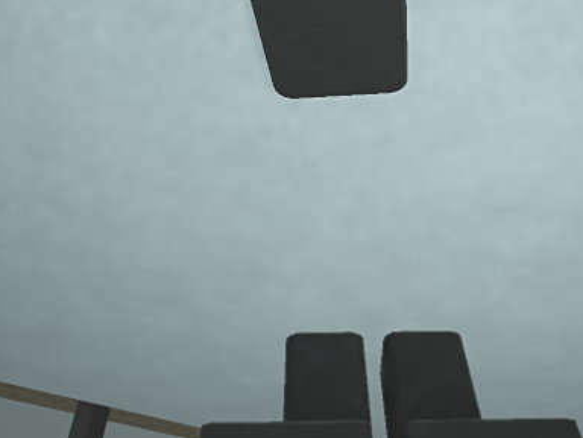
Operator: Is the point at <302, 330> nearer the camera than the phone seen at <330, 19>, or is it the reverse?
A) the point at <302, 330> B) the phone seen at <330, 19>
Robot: B
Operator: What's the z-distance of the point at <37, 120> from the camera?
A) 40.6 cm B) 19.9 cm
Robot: A
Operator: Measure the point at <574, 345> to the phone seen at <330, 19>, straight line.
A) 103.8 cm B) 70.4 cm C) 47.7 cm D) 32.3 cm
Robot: C
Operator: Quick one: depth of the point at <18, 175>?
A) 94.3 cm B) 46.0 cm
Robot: B
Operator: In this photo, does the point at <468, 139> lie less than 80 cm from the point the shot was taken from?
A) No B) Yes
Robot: B
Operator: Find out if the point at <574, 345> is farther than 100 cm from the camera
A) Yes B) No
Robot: B
